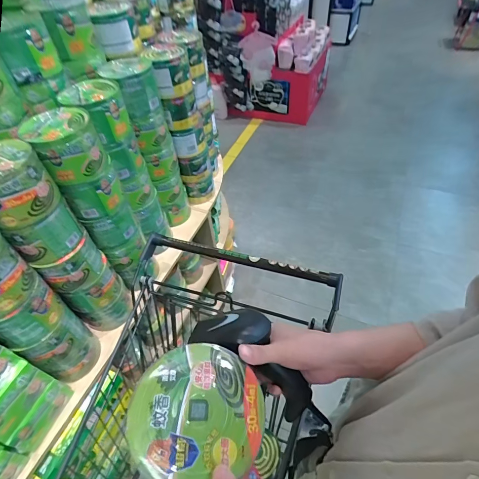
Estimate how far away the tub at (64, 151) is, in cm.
63.5
